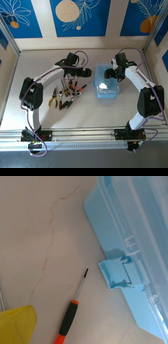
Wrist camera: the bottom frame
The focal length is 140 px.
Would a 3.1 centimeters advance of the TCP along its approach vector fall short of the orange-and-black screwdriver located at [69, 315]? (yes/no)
yes

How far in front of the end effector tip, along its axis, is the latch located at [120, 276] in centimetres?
8.9 centimeters

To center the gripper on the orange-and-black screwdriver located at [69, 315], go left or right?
left

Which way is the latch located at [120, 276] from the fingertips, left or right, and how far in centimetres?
2.2 centimeters right

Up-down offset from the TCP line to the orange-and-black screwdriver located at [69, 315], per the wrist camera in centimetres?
7.6 centimeters down

